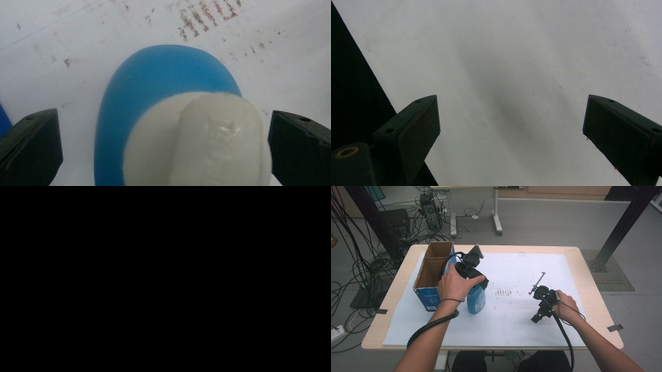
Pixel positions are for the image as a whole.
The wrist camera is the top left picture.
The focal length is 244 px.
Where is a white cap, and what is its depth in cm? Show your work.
Pixel: (198, 166)
Endpoints: (123, 164), (271, 164)
Apparent size = 271 - 123 = 148 px
Real size: about 2.9 cm
Depth = focal length * real size / apparent size = 244 * 2.9 / 148 = 4.8 cm
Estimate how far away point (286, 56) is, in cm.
24.7
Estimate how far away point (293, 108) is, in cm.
24.8
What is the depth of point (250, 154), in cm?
4.4
